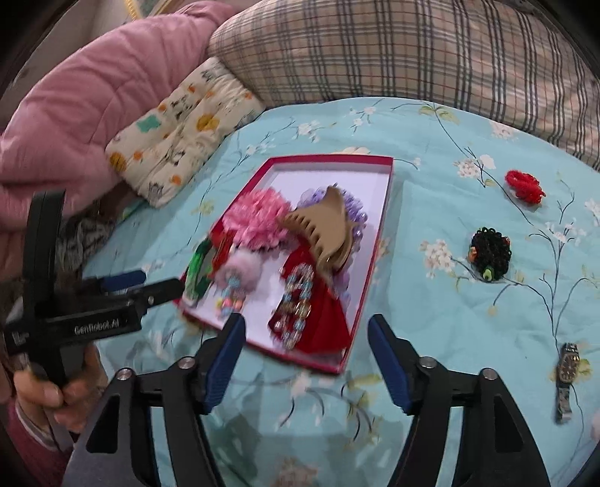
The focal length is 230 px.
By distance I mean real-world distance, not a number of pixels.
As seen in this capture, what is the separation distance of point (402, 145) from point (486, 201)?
16.4 centimetres

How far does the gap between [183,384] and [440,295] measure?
0.718ft

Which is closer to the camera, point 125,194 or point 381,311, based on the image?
point 381,311

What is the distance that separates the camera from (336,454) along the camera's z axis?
131mm

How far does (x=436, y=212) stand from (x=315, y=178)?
0.190 metres

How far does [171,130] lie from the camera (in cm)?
47.5

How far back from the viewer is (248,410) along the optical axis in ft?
0.550

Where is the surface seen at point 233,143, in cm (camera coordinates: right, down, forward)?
(-17.5, -28.1, 50.5)

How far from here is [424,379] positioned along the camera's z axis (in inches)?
2.60

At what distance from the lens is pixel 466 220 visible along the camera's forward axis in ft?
0.778

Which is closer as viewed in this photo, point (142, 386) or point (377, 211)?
point (142, 386)

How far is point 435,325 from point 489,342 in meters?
0.060

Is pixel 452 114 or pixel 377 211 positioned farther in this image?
pixel 452 114

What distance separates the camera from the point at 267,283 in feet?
0.842

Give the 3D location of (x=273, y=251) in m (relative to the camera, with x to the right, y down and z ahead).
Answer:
(-0.037, -0.007, 0.282)

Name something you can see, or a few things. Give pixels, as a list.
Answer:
- wristwatch (569, 369)
- black hair tie (489, 253)
- red-rimmed shallow box (373, 239)
- red scrunchie (524, 186)
- pink quilt (83, 112)

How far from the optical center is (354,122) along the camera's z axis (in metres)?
0.388

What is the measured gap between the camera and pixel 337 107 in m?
0.431
